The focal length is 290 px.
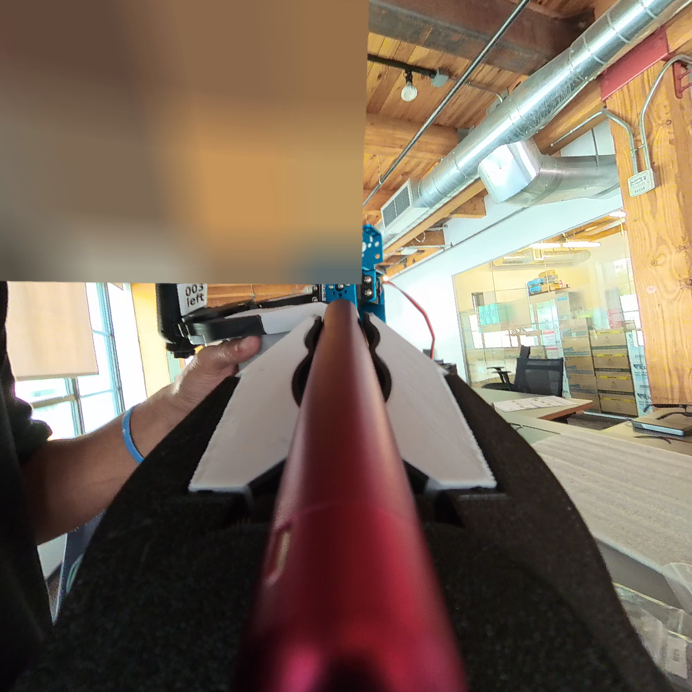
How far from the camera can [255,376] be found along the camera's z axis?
9.4 cm

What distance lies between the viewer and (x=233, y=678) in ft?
0.122

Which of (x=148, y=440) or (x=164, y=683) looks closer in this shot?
(x=164, y=683)

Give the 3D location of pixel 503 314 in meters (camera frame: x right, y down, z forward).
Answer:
(2.595, -0.520, 4.789)

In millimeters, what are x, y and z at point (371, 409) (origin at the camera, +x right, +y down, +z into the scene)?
(6, 15, 68)

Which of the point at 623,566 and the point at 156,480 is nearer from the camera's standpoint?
the point at 156,480

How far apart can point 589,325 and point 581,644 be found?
15.700 ft

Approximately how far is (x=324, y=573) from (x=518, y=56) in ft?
9.837

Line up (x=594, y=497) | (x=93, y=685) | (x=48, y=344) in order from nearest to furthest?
(x=93, y=685) < (x=594, y=497) < (x=48, y=344)

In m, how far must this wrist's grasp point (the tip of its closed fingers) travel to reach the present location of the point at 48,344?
3.319

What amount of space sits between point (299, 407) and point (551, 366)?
2.834m

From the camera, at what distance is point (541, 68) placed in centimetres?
199.0

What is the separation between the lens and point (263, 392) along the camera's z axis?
8.7 cm

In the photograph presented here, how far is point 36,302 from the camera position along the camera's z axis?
2.300 metres

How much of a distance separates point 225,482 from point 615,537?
16.69 inches

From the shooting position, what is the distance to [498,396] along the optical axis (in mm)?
2262

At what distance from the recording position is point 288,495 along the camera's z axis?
0.175 ft

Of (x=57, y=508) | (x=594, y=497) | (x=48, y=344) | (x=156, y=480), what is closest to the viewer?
(x=156, y=480)

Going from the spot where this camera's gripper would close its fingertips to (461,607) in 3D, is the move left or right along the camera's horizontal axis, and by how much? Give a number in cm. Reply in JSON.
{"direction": "right", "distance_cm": 1.8}

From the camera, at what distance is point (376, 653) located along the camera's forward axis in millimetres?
39

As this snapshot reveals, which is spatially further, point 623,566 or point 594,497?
point 594,497

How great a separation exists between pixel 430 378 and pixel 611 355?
4.702 m

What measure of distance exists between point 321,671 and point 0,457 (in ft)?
1.059

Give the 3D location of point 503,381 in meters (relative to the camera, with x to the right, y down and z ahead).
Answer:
(2.183, 0.498, 4.029)

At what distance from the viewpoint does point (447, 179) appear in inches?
113.59

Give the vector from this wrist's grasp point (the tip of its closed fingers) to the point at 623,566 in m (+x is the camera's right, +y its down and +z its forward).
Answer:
(0.259, 0.220, 0.118)

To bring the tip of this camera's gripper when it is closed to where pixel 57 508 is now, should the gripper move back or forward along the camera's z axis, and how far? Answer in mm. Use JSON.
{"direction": "forward", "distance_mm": 117}
